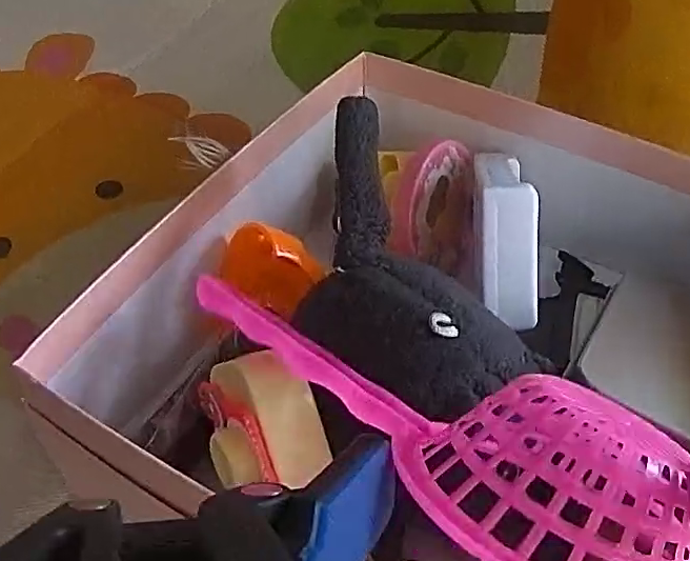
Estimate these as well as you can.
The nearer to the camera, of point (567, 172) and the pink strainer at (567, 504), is the pink strainer at (567, 504).
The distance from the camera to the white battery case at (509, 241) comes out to 0.259 m.
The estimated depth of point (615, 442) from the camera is 0.170 m.
